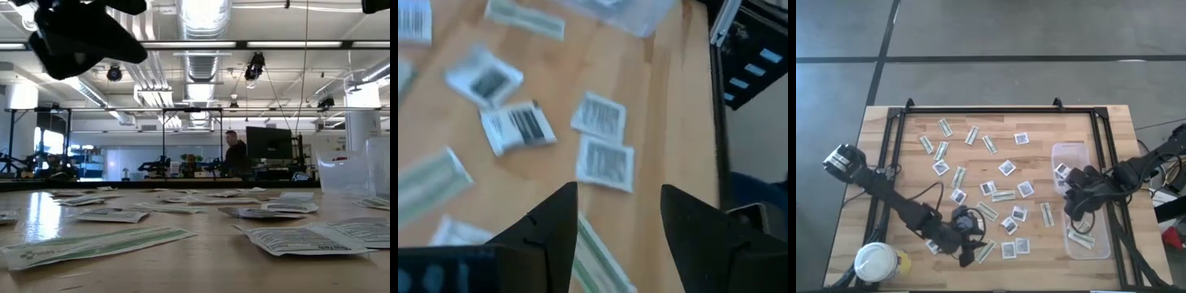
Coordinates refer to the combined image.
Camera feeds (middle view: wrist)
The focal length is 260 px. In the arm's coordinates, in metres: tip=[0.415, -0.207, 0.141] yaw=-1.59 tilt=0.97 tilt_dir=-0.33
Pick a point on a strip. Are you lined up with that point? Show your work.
Strip: at (596, 256)
Going straight down, the gripper lands at: (546, 248)
Offset right in the picture ≈ 0.040 m
Offset up in the picture ≈ -0.003 m
Picture right, in the arm's axes = (cos(yaw), sin(yaw)) = (cos(-1.59), sin(-1.59)) = (-0.019, -1.000)
Picture up, in the arm's axes = (-sin(yaw), cos(yaw)) = (1.000, -0.019)
Move = offset right × picture right + offset up × picture up = 0.040 × (-0.019, -1.000) + (-0.003) × (1.000, -0.019) = (-0.004, -0.040) m
New position = tip + move = (0.415, -0.207) + (-0.004, -0.040) = (0.411, -0.247) m
Length of the move = √((-0.004)² + (-0.040)²) = 0.040 m
Lined up (within 0.02 m)? 0.040 ≥ 0.02, so no
